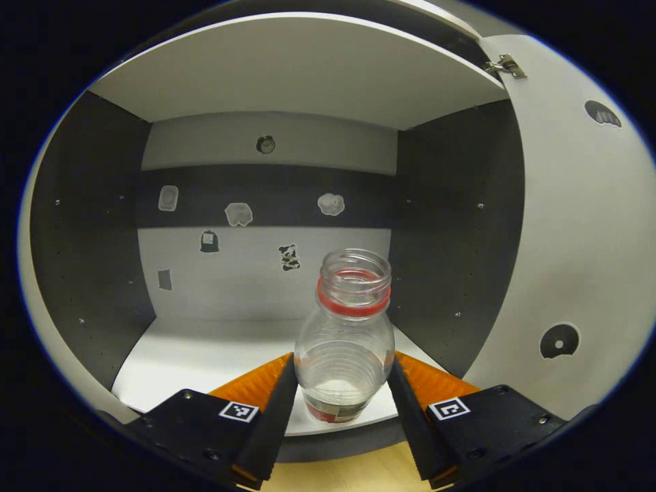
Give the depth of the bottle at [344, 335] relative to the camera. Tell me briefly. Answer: 10.0 centimeters.
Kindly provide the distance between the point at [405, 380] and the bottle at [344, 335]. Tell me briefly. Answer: About 4.9 centimeters.
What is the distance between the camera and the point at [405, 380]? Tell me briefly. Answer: The point at [405, 380] sits about 9.4 centimeters away.
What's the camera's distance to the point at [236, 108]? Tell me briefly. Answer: Its depth is about 28.1 centimeters.
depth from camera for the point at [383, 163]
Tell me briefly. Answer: Its depth is about 37.6 centimeters.
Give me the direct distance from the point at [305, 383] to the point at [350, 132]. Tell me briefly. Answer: Roughly 41.1 centimeters.
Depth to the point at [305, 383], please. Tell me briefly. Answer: I'd say 10.8 centimeters.
